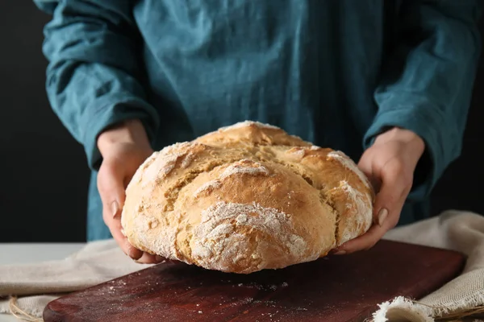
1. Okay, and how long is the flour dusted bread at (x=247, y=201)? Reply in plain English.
The estimated length of the flour dusted bread at (x=247, y=201) is 10.2 in.
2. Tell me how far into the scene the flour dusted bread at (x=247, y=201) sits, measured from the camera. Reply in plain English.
Judging by eye, the flour dusted bread at (x=247, y=201) is 40.6 in from the camera.
